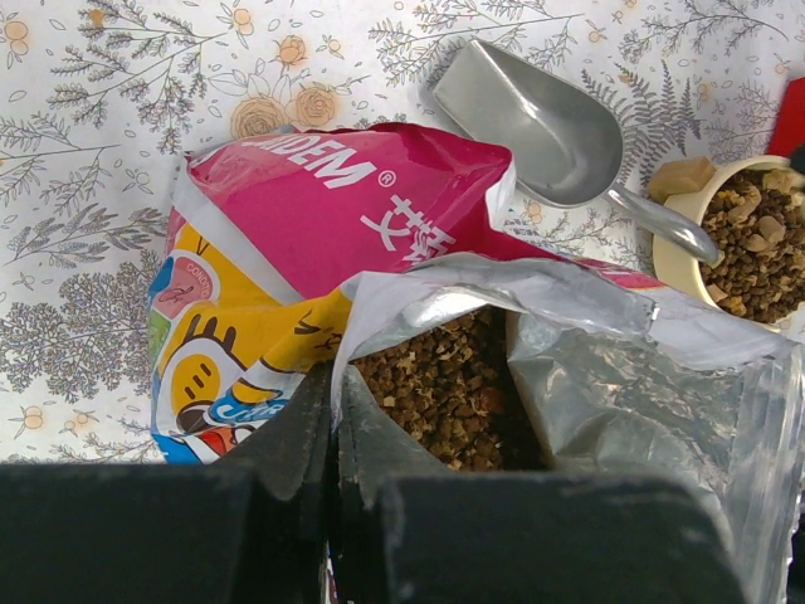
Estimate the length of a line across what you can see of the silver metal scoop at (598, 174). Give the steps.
Physical span ≈ 23.3 cm
Edges: (453, 63), (714, 264)
Span in pixels = √((714 − 453)² + (264 − 63)²) = 329 px
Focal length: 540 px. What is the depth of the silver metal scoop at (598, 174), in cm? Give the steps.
Depth = focal length × physical span ÷ span in pixels = 540 × 23.3 ÷ 329 = 38.2 cm
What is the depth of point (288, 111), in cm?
36.9
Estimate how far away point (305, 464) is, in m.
0.080
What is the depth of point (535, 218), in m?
0.415
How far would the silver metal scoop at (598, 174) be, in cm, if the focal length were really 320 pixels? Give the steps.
Depth = focal length × physical span ÷ span in pixels = 320 × 23.3 ÷ 329 = 22.7 cm
